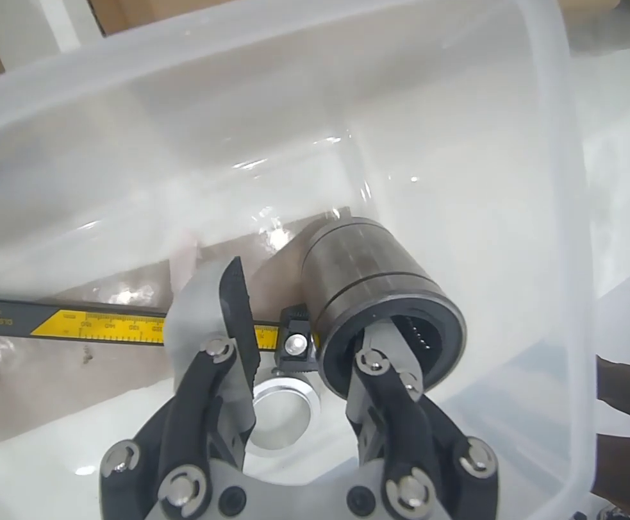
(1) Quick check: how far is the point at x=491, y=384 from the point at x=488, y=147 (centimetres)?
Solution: 16.8
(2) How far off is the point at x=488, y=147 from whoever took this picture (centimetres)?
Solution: 20.2
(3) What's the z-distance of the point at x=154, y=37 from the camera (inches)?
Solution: 2.1
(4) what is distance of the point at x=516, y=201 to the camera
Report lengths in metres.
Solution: 0.215
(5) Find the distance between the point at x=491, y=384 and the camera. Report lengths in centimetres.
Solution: 22.8
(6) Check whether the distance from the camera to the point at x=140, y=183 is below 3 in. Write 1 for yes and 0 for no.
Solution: 0
